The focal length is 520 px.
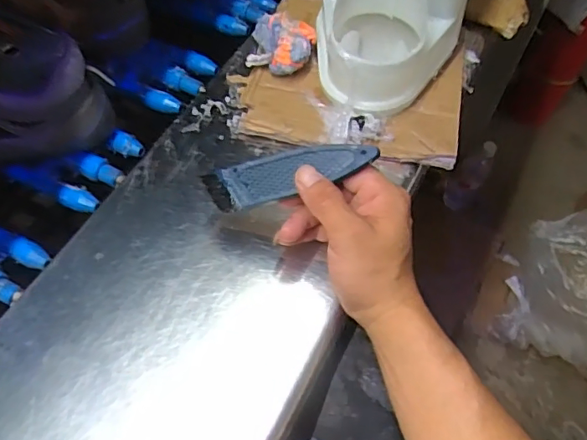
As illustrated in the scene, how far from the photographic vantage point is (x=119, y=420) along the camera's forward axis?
1.174 feet

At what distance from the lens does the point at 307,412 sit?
1.372 feet

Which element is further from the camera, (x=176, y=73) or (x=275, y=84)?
(x=176, y=73)

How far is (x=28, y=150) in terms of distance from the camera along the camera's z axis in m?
0.471

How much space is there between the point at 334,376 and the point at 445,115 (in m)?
0.261

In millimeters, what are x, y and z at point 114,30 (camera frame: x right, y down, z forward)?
(-181, -191, 522)

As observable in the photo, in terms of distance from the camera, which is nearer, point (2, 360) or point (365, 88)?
point (2, 360)

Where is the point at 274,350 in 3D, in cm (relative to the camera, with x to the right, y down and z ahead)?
(-1.4, 9.7, 38.6)

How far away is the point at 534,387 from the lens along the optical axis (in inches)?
43.25

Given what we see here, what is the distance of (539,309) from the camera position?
96.3 centimetres

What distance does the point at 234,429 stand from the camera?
359 millimetres

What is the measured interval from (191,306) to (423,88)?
0.302 m

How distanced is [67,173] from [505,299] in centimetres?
97.5

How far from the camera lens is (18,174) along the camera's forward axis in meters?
0.498

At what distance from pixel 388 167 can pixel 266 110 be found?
128 mm

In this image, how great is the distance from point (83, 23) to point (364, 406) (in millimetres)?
458

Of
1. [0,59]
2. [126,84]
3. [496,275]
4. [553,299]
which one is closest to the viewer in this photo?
[0,59]

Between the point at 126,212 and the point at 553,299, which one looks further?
the point at 553,299

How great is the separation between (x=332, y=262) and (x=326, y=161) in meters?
0.072

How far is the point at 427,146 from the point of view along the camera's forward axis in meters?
0.474

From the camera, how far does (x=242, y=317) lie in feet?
1.294

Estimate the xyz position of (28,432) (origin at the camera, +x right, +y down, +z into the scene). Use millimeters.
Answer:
(-181, 145, 352)

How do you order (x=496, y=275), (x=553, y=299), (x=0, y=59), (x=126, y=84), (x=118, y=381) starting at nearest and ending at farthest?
(x=118, y=381) → (x=0, y=59) → (x=126, y=84) → (x=553, y=299) → (x=496, y=275)
